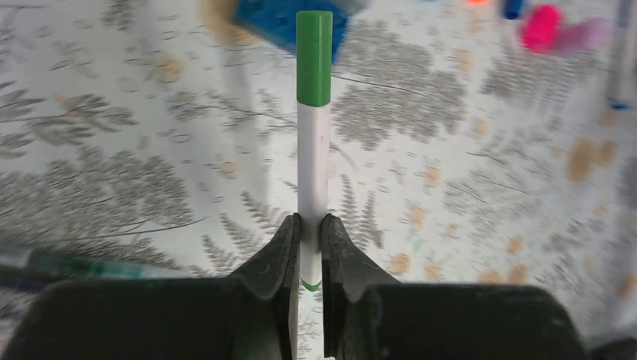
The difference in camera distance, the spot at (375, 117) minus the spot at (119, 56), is 6.5 cm.
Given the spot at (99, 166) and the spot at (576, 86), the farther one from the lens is the spot at (576, 86).
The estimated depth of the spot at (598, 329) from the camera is 41.3 cm.
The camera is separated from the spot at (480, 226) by 29.8 cm.
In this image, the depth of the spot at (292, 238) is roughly 11.1 cm.
